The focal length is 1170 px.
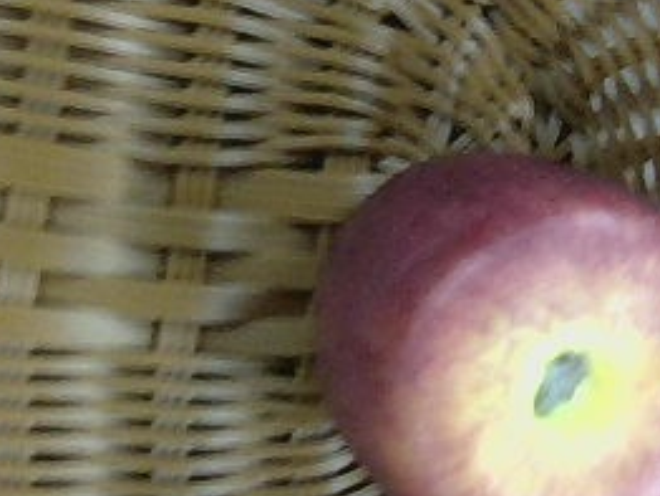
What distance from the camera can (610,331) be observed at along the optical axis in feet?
0.668

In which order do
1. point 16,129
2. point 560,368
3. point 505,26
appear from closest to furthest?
1. point 560,368
2. point 16,129
3. point 505,26

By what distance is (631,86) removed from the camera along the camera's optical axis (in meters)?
0.251

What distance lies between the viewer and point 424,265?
0.672ft

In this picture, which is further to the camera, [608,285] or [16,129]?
[16,129]

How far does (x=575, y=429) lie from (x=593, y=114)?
0.086 m

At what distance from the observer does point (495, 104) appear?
0.266m

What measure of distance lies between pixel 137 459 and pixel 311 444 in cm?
3.8

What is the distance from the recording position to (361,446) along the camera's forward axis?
216 mm

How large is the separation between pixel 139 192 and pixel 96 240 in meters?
0.013

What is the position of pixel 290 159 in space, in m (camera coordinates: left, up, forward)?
(0.008, 0.019, 0.253)

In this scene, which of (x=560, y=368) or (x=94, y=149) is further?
(x=94, y=149)

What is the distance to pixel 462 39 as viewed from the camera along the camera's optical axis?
26.1cm

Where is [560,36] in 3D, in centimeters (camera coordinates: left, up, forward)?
(-5.1, 4.7, 25.6)

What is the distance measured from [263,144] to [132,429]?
0.220ft

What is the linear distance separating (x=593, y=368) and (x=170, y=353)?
0.093m

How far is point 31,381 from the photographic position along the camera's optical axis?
24.8cm

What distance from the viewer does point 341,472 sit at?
0.267 m

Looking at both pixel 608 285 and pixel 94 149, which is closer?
pixel 608 285

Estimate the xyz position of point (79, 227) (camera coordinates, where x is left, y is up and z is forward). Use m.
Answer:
(0.052, 0.004, 0.246)

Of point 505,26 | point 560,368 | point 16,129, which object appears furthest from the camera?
point 505,26

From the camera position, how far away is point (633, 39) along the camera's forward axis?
24.4cm

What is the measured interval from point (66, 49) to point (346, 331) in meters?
0.084
